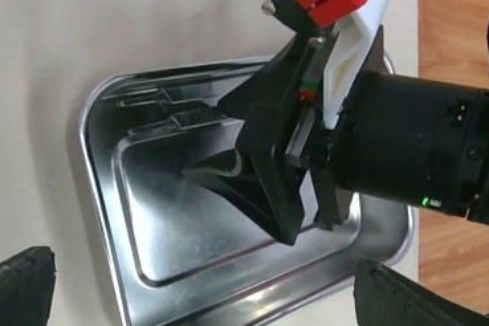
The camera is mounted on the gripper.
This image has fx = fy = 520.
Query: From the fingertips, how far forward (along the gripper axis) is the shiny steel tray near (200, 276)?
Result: About 10 centimetres
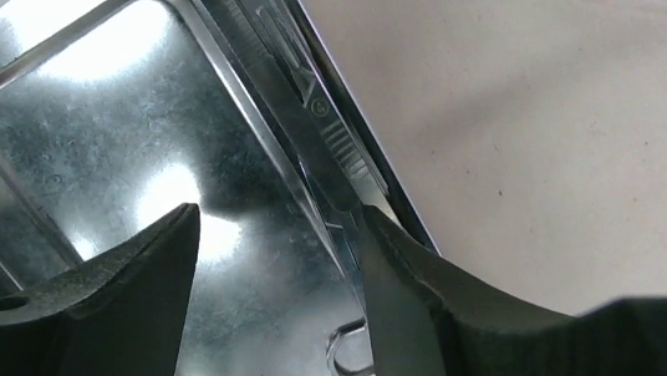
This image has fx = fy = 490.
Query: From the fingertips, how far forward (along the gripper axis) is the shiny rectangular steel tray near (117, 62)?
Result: About 5 centimetres
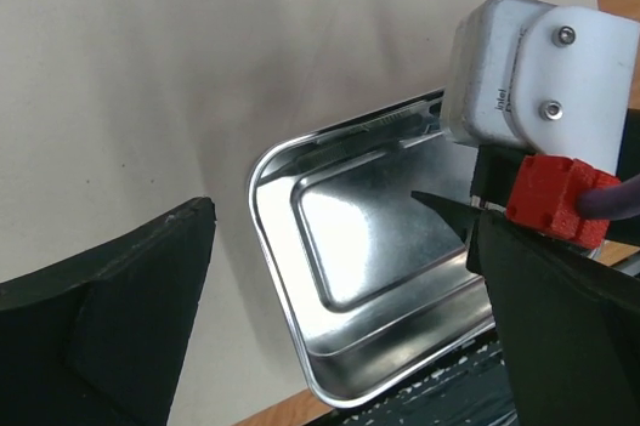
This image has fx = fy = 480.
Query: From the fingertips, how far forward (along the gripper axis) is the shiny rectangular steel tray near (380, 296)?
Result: About 5 centimetres
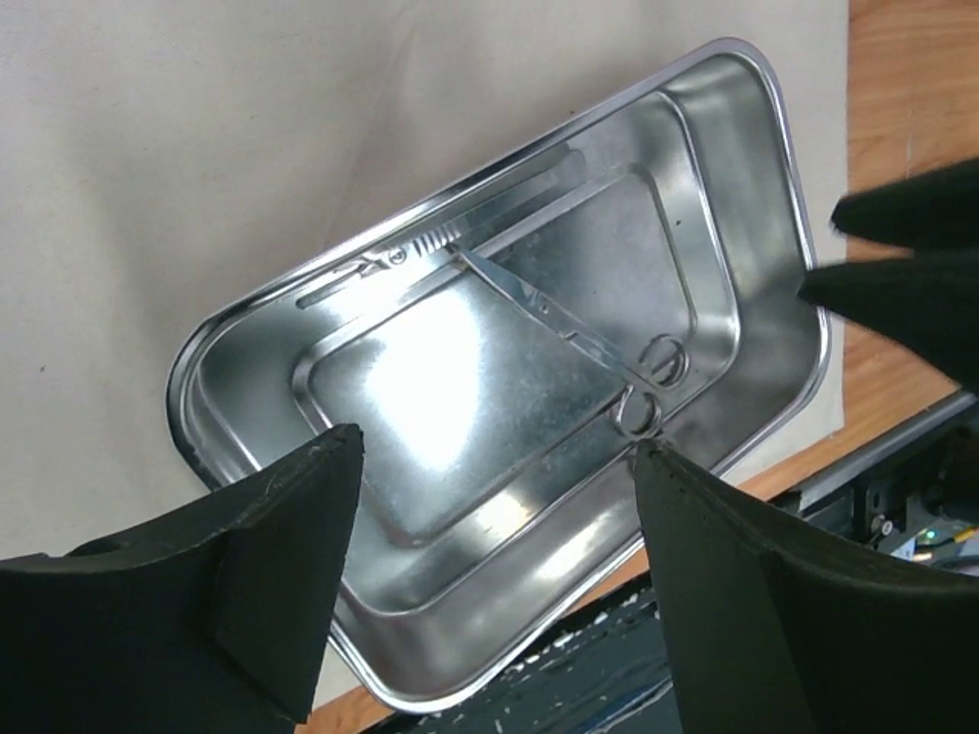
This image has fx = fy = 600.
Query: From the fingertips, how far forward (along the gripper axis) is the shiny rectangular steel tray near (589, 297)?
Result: About 11 centimetres
